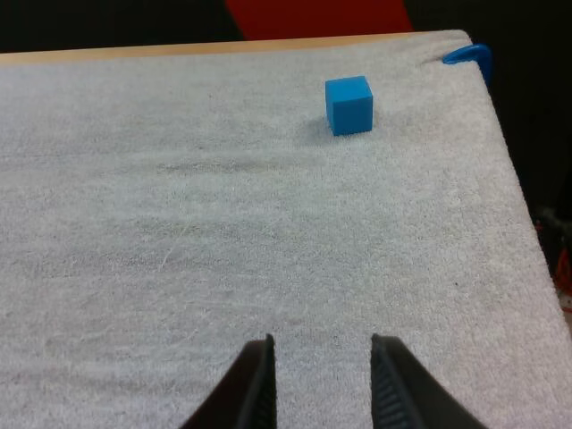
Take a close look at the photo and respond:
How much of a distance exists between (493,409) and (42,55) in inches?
27.04

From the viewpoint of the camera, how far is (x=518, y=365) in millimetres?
345

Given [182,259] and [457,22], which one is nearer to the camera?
[182,259]

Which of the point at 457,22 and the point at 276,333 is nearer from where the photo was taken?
the point at 276,333

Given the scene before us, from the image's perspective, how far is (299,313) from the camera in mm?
388

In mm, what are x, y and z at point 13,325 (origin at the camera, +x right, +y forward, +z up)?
(-205, 403, -76)

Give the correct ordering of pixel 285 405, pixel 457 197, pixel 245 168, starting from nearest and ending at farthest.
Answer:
pixel 285 405, pixel 457 197, pixel 245 168

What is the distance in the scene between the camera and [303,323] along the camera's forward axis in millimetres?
382

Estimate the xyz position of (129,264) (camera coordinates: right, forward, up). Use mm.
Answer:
(-130, 436, -34)

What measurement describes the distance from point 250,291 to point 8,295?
18.9 cm

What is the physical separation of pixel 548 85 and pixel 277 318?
2.881 feet

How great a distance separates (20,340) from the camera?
0.393 m

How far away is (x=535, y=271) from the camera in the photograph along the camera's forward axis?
397mm

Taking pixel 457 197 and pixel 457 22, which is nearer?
pixel 457 197

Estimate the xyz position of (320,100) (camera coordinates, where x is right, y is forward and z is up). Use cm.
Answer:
(3.0, 58.7, 13.2)

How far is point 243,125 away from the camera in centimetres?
56.6

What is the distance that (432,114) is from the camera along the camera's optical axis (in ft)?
1.803

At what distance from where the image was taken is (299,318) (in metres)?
0.384

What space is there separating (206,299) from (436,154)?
25.2 centimetres

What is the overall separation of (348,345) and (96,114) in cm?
40.1

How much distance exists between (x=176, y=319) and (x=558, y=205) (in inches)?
38.93

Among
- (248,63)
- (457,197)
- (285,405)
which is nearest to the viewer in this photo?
(285,405)

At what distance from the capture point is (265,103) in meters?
0.592
